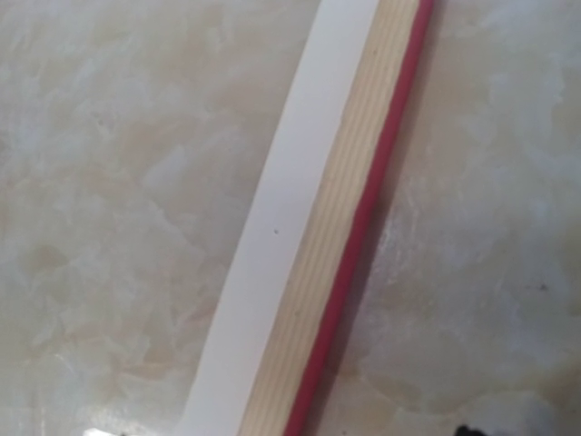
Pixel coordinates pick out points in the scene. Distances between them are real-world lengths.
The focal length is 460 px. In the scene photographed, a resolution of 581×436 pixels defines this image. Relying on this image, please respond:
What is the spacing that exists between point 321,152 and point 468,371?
0.287 ft

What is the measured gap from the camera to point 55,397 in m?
0.184

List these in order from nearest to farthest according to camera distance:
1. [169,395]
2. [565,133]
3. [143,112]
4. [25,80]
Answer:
[565,133]
[169,395]
[143,112]
[25,80]

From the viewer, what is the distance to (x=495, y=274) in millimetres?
136

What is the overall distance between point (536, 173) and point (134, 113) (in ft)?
0.542

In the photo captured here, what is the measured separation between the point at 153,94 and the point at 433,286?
0.143m

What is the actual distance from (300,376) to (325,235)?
0.141 feet

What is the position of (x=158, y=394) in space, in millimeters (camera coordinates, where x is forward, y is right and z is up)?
(167, -49, -67)

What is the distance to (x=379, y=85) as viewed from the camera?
0.143 meters

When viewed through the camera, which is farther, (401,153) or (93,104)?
(93,104)

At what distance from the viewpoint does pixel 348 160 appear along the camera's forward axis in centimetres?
14.2

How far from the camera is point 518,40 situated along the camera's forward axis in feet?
0.485

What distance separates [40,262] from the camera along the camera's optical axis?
203 millimetres

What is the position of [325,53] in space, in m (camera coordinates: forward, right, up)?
(0.166, 0.015, 0.061)

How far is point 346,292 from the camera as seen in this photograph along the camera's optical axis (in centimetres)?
15.1

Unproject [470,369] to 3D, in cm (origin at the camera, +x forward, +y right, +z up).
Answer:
(13.3, 5.7, -4.6)

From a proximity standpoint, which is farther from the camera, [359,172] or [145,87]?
[145,87]

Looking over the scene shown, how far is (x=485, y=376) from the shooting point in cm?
13.0

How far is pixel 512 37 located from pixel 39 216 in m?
0.219

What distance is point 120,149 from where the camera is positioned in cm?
19.9

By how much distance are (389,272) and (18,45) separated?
0.833 ft

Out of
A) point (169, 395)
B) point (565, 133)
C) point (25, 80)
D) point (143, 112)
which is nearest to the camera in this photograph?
point (565, 133)

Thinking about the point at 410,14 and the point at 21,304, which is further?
the point at 21,304
